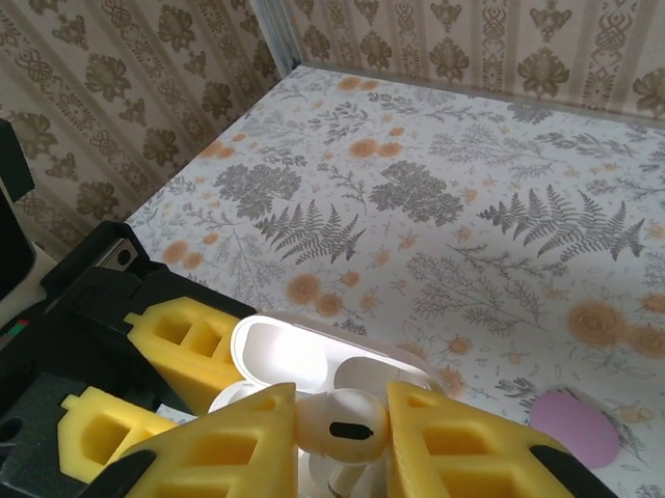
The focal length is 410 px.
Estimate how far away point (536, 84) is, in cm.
56.3
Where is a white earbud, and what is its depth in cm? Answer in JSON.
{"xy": [340, 423], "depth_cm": 7.8}
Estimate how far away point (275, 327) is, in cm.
10.9
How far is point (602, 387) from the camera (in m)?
0.327
